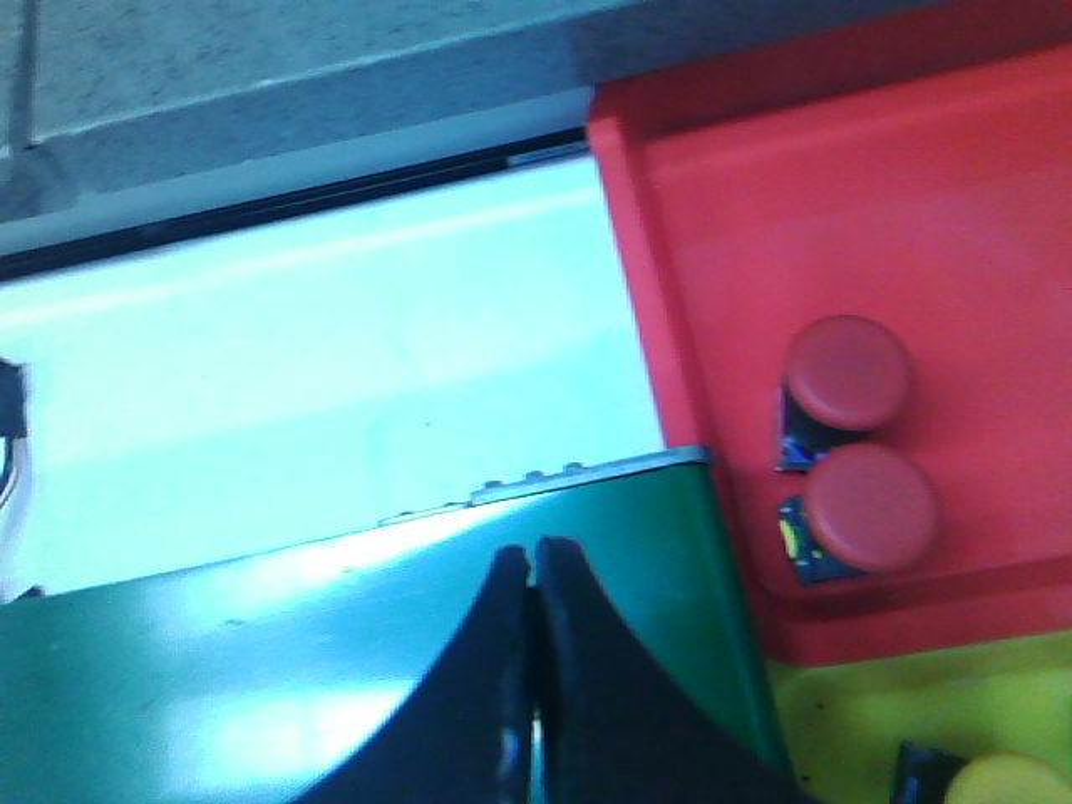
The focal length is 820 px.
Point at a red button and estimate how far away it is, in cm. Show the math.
Location: (868, 501)
Edges: (845, 562), (899, 454)
Apparent size = √((899 - 845)² + (562 - 454)²) = 121 px
Real size ≈ 3.6 cm
Depth = focal length × real size / apparent size = 820 × 3.6 / 121 = 24.4 cm
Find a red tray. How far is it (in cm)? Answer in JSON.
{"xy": [907, 205], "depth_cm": 35.4}
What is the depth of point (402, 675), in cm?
25.4
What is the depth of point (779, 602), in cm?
29.6
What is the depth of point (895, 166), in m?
0.360
